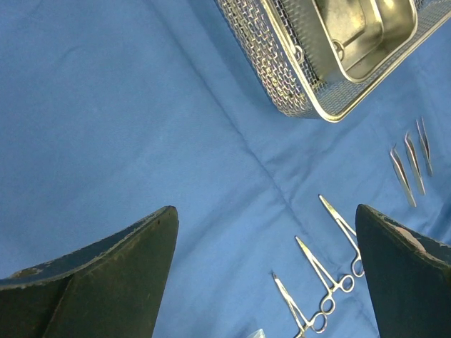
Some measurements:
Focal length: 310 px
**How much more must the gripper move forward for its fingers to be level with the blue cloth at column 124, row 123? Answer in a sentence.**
Moving straight along its axis, the tool tip reaches the level of the blue cloth at column 124, row 123 after 10.7 centimeters.

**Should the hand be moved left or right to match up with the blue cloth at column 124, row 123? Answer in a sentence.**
From the hand's current position, the blue cloth at column 124, row 123 is to the left.

